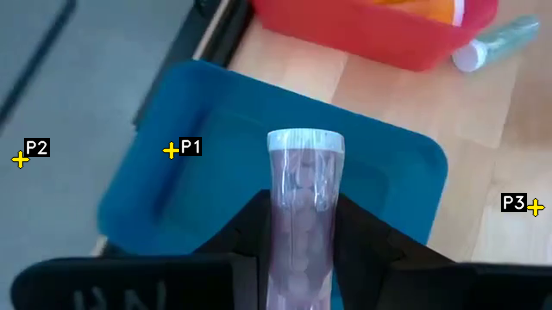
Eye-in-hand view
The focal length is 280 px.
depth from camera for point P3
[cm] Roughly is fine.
roughly 21 centimeters

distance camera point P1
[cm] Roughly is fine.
roughly 21 centimeters

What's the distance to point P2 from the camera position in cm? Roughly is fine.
roughly 84 centimeters

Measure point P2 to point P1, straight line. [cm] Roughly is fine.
roughly 95 centimeters

